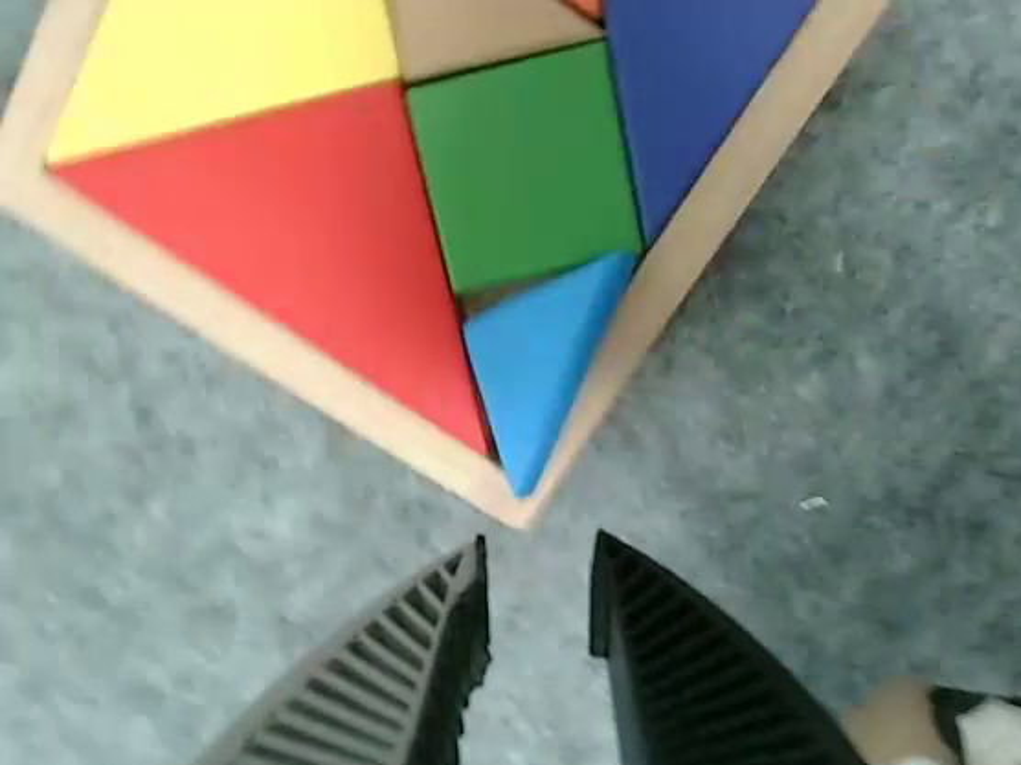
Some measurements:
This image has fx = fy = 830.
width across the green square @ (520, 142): 4 cm
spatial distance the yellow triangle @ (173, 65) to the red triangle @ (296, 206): 3 cm
